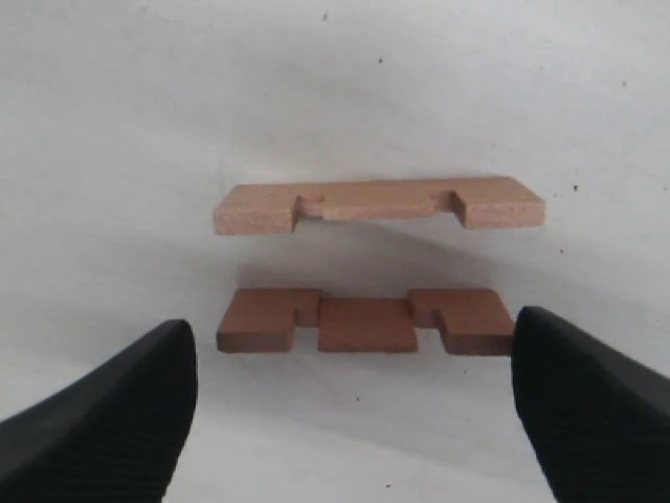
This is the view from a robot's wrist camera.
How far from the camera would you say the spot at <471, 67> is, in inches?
5.1 inches or so.

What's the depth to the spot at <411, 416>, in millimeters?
About 163 millimeters from the camera.

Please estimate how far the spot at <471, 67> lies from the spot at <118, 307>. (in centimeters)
My estimate is 11.9 centimeters.

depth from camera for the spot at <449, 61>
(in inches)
Around 5.1 inches.

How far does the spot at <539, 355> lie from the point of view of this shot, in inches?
Around 4.2 inches.

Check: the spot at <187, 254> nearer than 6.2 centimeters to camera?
No.

